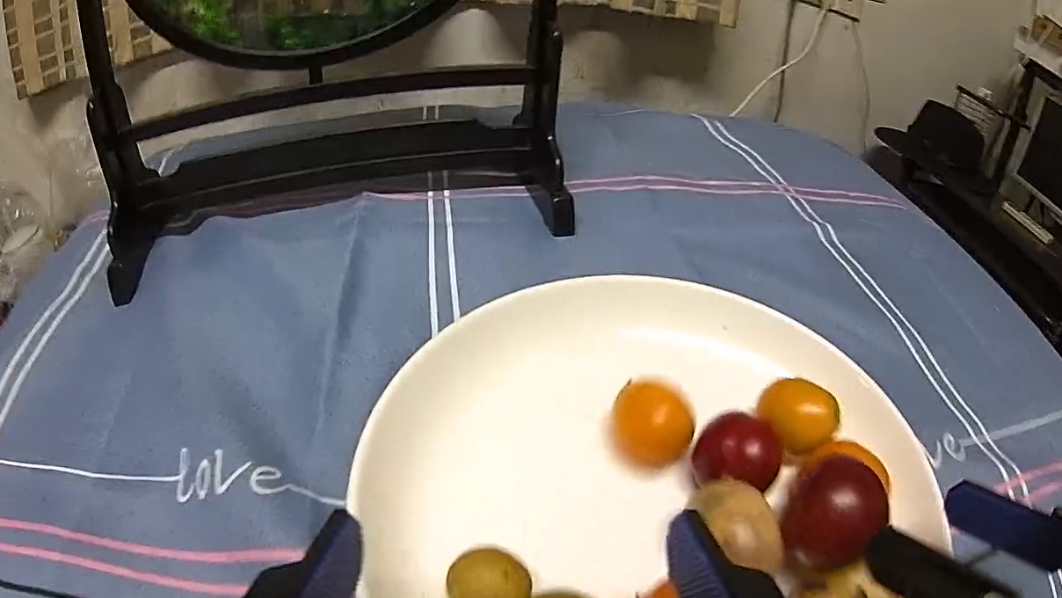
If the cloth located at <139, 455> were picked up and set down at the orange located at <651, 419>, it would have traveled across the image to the right.
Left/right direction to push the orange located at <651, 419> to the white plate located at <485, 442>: left.
